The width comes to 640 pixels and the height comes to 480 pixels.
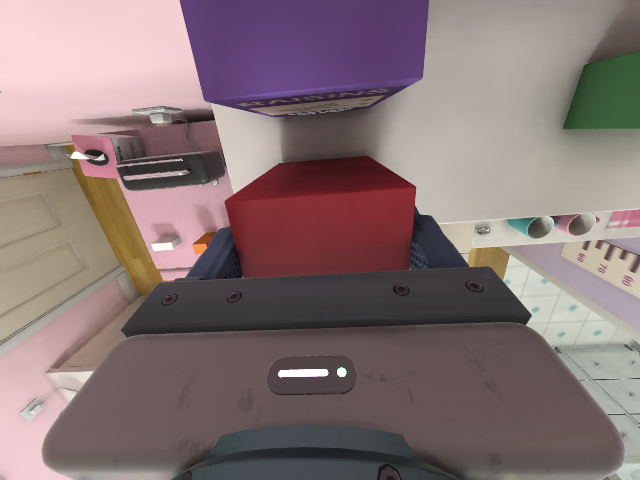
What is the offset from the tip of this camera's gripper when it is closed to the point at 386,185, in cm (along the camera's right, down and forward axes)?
(2.8, -0.7, -5.1)

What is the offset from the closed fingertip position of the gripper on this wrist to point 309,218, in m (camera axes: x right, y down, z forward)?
(-0.008, 0.008, -0.049)

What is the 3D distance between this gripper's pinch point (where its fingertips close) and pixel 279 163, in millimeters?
100

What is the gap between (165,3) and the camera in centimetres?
17.0

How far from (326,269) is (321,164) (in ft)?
0.357

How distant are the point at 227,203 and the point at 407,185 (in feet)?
0.274

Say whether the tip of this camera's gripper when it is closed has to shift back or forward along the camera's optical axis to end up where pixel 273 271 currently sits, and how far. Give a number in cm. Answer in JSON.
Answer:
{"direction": "back", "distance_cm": 3.6}

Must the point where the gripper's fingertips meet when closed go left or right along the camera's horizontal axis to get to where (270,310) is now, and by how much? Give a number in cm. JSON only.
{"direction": "left", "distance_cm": 1.7}

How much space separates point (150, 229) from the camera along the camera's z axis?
91.3 cm

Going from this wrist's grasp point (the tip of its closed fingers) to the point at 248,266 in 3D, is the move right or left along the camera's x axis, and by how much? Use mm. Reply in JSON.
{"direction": "left", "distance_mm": 40}

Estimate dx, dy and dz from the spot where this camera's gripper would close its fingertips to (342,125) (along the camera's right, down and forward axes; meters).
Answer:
(0.019, -0.091, 0.065)

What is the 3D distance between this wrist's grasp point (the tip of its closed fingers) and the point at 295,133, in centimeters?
11.3

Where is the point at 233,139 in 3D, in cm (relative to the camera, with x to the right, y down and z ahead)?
(-8.6, -9.9, 23.7)

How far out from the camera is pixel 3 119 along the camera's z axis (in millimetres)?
544

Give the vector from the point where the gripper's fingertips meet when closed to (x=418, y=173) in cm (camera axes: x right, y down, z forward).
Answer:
(9.8, -4.9, 8.1)

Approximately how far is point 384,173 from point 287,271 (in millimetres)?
79

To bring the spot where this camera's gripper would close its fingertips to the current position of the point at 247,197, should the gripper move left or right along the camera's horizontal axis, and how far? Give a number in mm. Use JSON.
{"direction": "left", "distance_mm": 37}

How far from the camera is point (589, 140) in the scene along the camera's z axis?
0.226 meters

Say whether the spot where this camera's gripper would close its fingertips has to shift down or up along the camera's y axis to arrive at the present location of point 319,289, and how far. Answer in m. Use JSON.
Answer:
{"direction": "down", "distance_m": 0.034}

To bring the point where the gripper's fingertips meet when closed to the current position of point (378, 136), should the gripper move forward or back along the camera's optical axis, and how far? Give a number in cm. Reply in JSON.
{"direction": "forward", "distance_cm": 6.8}
